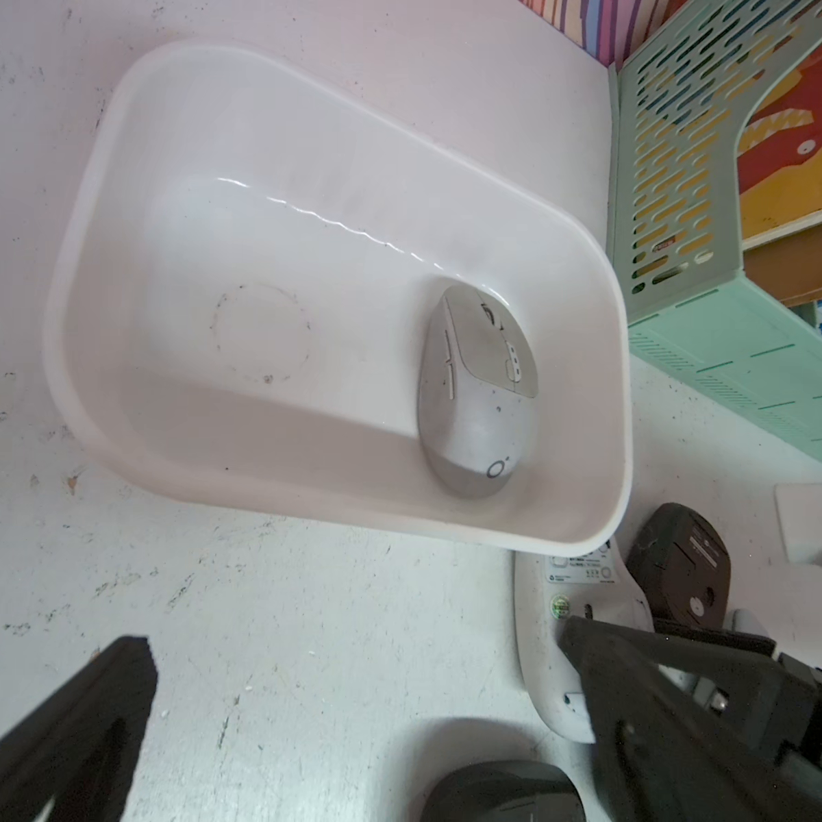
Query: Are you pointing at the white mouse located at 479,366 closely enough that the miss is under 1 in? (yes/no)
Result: no
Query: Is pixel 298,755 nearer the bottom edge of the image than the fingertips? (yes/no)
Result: Yes.
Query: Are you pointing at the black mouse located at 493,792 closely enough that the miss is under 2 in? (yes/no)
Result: no
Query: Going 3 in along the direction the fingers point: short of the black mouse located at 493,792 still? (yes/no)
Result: no
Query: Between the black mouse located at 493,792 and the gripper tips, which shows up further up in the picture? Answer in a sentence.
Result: In the picture, the gripper tips appear further up.
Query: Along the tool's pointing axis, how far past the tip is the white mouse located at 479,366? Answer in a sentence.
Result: For the fingertips to be even with the white mouse located at 479,366, the arm must advance 149 mm.
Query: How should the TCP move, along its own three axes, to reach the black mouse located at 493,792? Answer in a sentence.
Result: The hand-frame displacement from the fingertips to the black mouse located at 493,792 is 55 mm to the right, 140 mm down and 43 mm forward.
